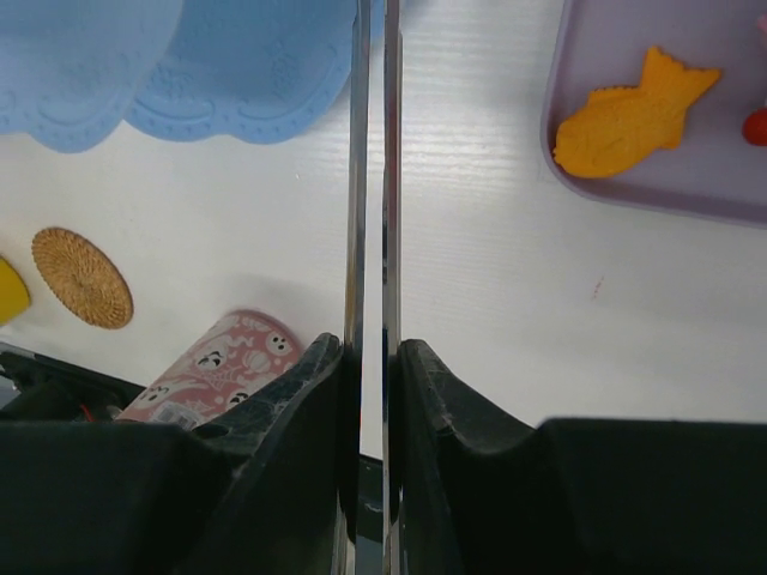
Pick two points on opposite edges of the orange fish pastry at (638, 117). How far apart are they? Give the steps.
Actual span ≈ 3.0 cm
Opposite edges: (617, 88), (661, 148)
Span in the image = sqrt((661 - 617)^2 + (148 - 88)^2) = 74 px
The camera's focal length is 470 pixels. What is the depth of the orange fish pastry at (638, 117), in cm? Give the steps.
Distance = focal length * actual span / span in the image = 470 * 3.0 / 74 = 19.1 cm
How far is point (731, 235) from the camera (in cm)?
21.3
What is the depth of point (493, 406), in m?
0.09
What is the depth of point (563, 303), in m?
0.26
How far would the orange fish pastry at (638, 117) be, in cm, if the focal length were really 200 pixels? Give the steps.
Distance = focal length * actual span / span in the image = 200 * 3.0 / 74 = 8.1 cm
